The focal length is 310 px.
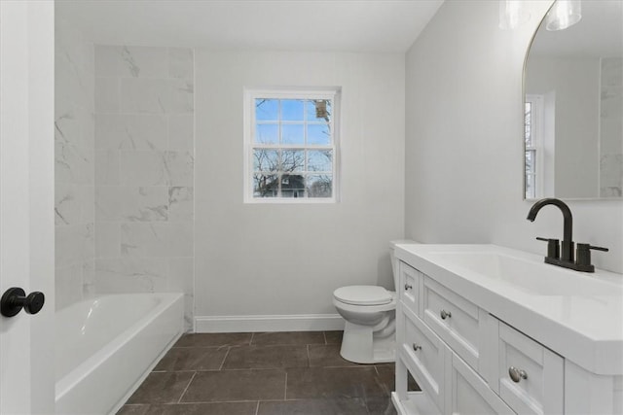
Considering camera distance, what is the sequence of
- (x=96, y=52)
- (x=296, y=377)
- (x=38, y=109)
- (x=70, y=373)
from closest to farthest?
(x=38, y=109) → (x=70, y=373) → (x=296, y=377) → (x=96, y=52)

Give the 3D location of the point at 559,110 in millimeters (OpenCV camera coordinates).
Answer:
(969, -381, 1205)

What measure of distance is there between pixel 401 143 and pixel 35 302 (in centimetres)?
268

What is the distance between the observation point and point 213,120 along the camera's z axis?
8.89ft

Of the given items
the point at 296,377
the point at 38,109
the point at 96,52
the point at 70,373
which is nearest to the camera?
the point at 38,109

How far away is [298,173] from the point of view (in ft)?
9.46

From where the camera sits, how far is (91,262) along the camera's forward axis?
2.64 meters

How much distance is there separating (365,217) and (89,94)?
2.59 meters

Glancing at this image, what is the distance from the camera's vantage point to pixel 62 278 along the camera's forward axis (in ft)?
7.66

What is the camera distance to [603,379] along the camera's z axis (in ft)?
1.68

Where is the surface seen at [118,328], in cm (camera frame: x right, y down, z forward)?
(-156, 98, 249)

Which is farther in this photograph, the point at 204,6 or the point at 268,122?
the point at 268,122

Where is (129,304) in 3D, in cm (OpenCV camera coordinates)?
(-154, 83, 262)

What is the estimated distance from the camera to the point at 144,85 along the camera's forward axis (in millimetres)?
2666

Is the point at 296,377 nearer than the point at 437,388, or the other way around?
the point at 437,388

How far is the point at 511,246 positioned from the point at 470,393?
0.80m

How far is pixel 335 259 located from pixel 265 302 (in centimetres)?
74

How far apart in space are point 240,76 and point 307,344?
2.36m

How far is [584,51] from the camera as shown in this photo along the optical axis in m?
1.12

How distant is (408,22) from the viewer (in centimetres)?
232

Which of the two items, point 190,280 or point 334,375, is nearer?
point 334,375

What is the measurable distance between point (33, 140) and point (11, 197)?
16cm

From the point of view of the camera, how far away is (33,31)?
737mm
